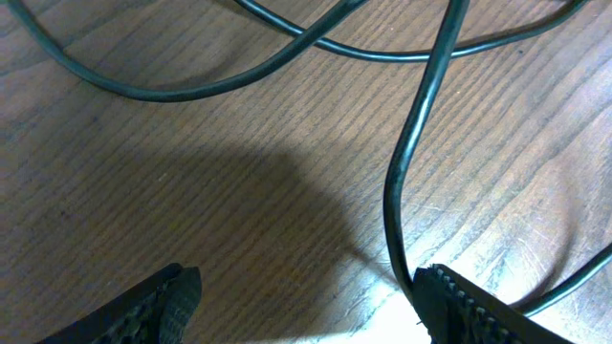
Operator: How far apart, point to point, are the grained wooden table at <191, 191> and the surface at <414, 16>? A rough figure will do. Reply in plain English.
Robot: approx 125 millimeters
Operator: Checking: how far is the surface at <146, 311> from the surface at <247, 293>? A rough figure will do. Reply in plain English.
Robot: Looks like 55 millimeters.
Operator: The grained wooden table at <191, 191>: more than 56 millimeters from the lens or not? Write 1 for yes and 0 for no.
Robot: 1
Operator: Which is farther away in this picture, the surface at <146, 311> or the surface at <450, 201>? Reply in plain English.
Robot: The surface at <450, 201> is further.
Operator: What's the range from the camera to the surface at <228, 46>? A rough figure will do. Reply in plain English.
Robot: Its depth is about 132 millimeters.
